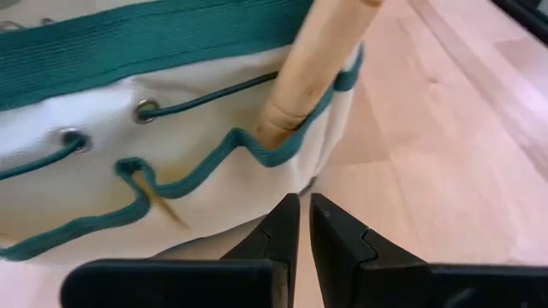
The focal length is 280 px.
The gripper is lined up with the wooden tool handle @ 316,70 once it moves 0.1 inches right and 2.0 inches up.
From the lens, the wooden tool handle @ 316,70 is about 3.3 inches away.
